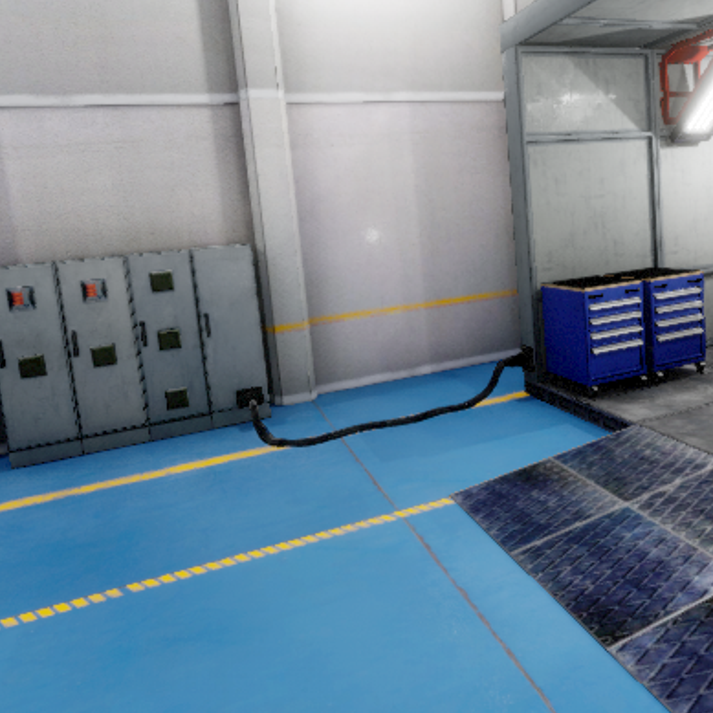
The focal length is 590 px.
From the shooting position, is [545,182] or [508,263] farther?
[508,263]

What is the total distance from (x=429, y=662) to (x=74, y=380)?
5.26 metres

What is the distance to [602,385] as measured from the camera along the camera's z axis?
668cm

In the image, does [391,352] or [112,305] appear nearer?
[112,305]

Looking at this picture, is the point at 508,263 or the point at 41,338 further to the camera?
the point at 508,263

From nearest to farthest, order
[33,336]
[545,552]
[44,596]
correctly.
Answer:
1. [545,552]
2. [44,596]
3. [33,336]

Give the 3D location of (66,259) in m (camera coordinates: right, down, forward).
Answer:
(-3.42, -1.22, 7.30)

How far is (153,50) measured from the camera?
23.1 ft

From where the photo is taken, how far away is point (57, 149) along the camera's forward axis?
7.01 metres

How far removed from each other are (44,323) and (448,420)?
4.58 metres

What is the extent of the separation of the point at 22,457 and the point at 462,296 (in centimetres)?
588

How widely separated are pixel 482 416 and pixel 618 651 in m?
3.72

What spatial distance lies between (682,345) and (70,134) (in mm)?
7640

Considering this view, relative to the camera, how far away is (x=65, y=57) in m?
6.83

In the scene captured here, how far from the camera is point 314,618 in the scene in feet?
12.6

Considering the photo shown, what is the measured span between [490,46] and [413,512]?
687cm

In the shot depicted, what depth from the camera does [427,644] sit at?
3465mm

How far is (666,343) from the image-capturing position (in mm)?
6504

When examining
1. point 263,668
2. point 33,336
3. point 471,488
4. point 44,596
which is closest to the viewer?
point 263,668

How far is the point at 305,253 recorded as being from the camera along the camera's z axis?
26.3 feet

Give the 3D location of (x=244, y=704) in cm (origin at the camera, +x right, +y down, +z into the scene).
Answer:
(-53, 170, 327)

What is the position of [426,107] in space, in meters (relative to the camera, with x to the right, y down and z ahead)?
(1.03, -3.64, 8.05)

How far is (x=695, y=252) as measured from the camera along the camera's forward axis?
745 centimetres
